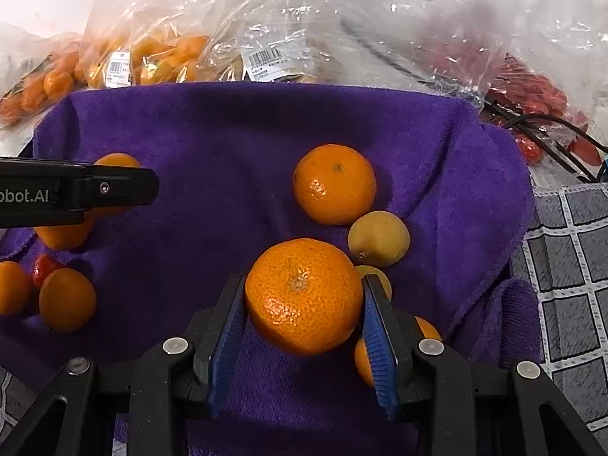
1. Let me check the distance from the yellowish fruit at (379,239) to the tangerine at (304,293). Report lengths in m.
As the crow flies, the yellowish fruit at (379,239) to the tangerine at (304,293) is 0.056 meters.
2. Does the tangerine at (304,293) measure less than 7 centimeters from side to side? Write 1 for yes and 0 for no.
1
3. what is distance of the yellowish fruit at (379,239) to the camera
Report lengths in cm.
The yellowish fruit at (379,239) lies at roughly 14.2 centimeters from the camera.
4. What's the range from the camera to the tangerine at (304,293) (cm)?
The estimated depth of the tangerine at (304,293) from the camera is 9.9 centimeters.
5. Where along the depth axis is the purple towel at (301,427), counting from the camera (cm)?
The distance from the camera to the purple towel at (301,427) is 11.1 centimeters.
